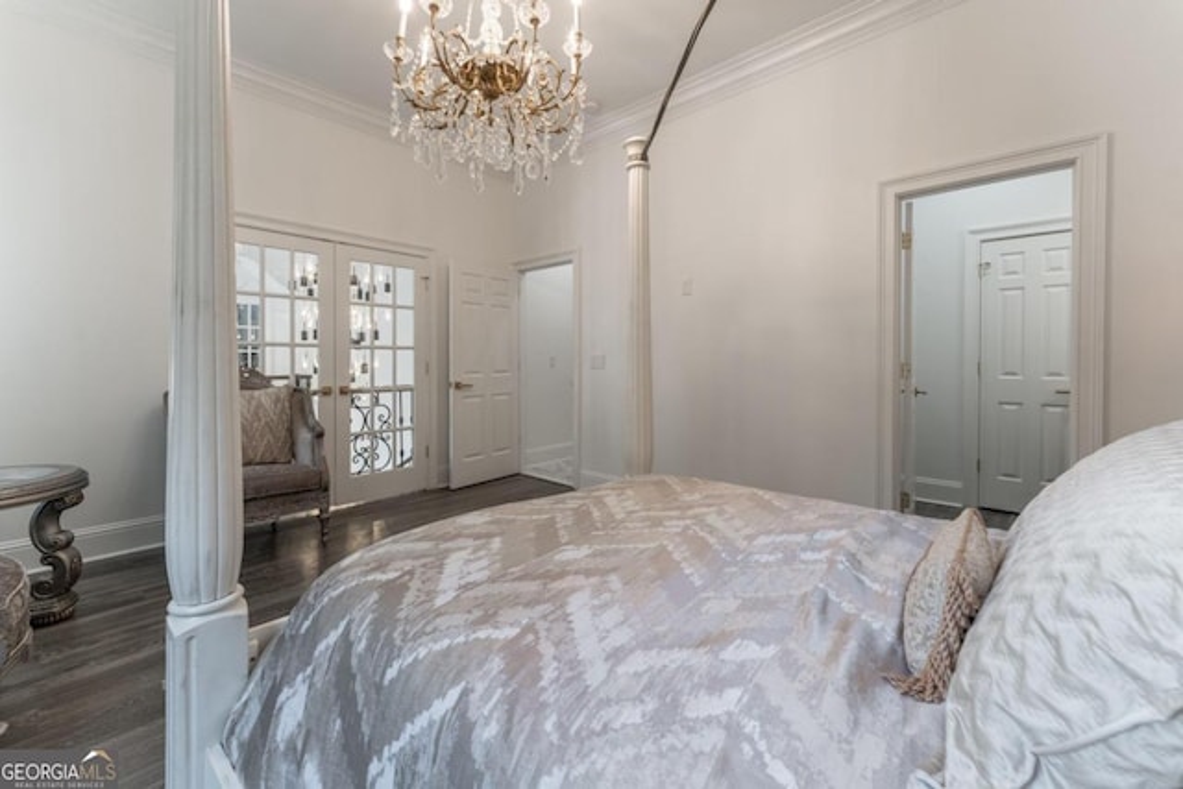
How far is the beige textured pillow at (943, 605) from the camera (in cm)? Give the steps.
Opposite edges: (980, 511), (903, 695)
Real span ≈ 29.0 cm
Apparent span = √((980 - 903)² + (695 - 511)²) = 199 px
Focal length ≈ 550 px
Distance = focal length × real span / apparent span = 550 × 29.0 / 199 = 80.2 cm
